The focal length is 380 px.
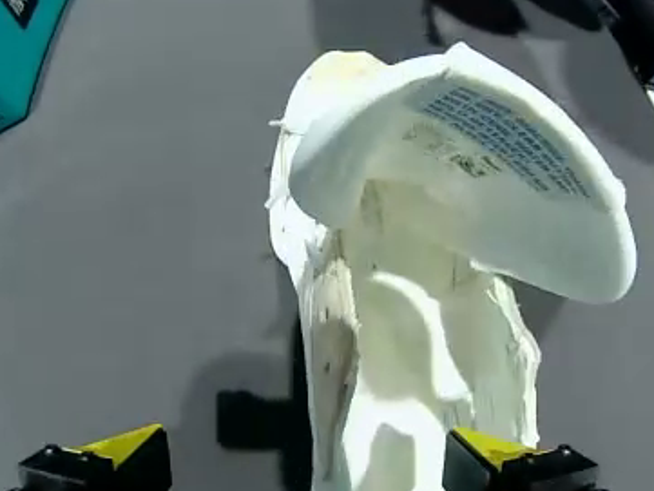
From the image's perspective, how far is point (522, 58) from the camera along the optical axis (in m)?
0.271

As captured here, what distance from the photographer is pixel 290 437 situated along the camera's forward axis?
0.606ft

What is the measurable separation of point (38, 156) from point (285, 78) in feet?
0.655

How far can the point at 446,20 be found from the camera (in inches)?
11.02

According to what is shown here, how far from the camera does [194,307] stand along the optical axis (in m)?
0.204

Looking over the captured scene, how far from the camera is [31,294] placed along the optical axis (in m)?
0.202

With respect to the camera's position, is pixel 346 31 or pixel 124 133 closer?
pixel 124 133

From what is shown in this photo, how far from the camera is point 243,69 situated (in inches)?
10.03

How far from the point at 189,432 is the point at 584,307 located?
256 millimetres

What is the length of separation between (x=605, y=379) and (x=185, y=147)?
0.319 metres

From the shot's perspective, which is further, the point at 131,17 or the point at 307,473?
the point at 131,17

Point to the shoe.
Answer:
(408, 406)

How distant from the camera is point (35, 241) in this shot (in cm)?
21.3

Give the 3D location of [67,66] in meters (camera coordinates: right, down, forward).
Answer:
(-0.231, -0.172, 0.262)

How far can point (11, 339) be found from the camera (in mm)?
192

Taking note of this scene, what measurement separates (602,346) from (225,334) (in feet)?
0.792

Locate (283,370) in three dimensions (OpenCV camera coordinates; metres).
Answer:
(-0.023, 0.066, 0.195)

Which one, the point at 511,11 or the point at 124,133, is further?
the point at 511,11
